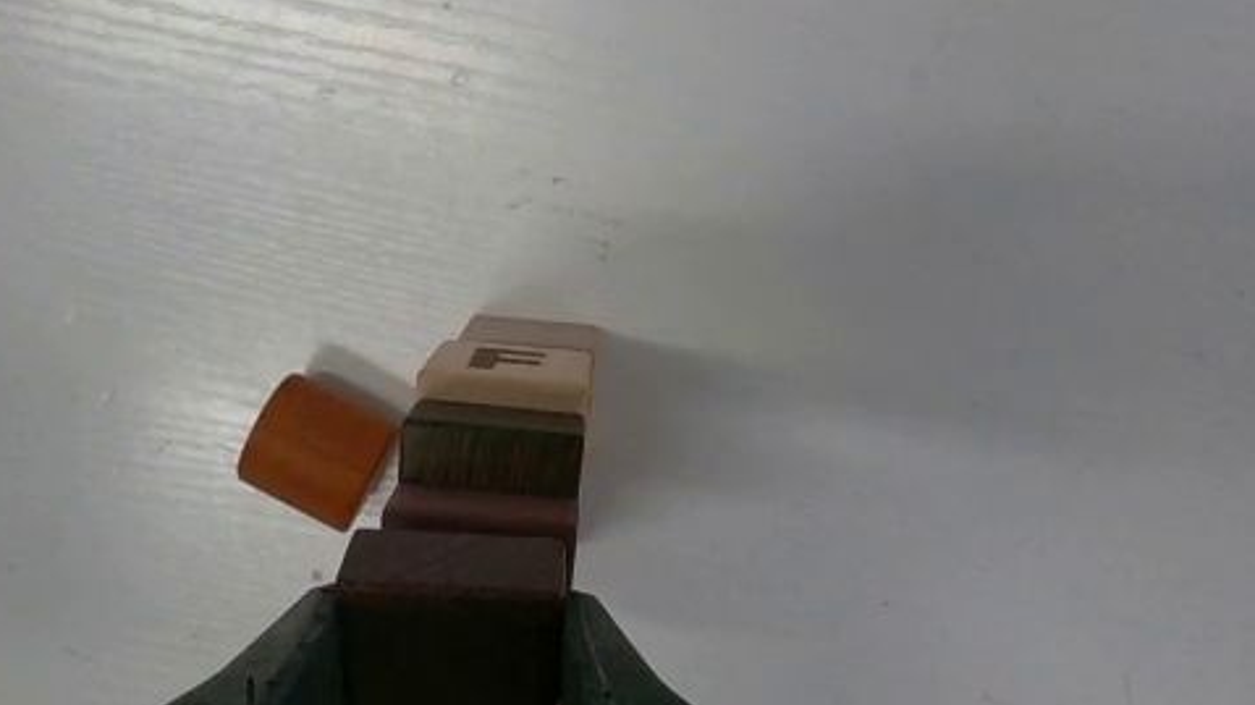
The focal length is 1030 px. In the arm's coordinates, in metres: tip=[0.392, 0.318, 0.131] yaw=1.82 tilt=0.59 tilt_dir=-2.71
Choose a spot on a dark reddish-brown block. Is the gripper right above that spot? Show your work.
Dark reddish-brown block: pixel (449, 614)
Going straight down, the gripper lands at: (453, 617)
Offset right in the picture ≈ 0.001 m
Offset up in the picture ≈ 0.004 m
Picture right, in the arm's axes = (cos(yaw), sin(yaw)) = (cos(1.82), sin(1.82)) = (-0.247, 0.969)
Picture up, in the arm's axes = (-sin(yaw), cos(yaw)) = (-0.969, -0.247)
Move = offset right * picture right + offset up * picture up = 0.001 * (-0.247, 0.969) + 0.004 * (-0.969, -0.247) = (-0.004, 0.000) m
Goal = tip + move = (0.392, 0.318) + (-0.004, 0.000) = (0.388, 0.318) m
Distance to move = sqrt((-0.004)^2 + 0.000^2) = 0.004 m
Lined up (within 0.02 m)? 0.004 < 0.02, so yes
